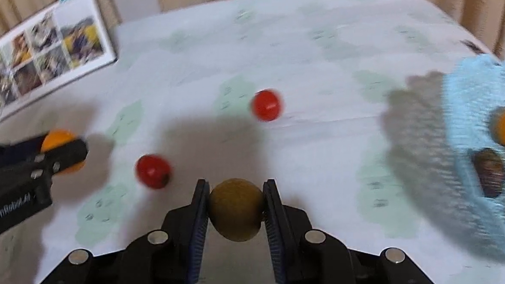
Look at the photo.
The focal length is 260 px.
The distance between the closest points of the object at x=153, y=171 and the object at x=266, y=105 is 8.4 cm.
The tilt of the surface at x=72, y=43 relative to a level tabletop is 72 degrees.
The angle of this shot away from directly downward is 42 degrees.
